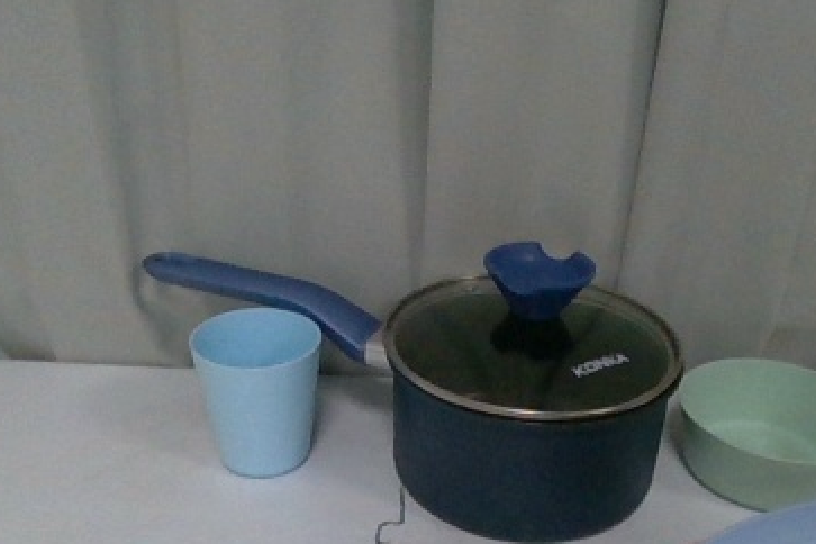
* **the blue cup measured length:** 0.102 meters
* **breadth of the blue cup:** 0.065 meters
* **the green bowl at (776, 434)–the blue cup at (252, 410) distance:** 0.341 meters
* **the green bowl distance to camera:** 0.590 meters
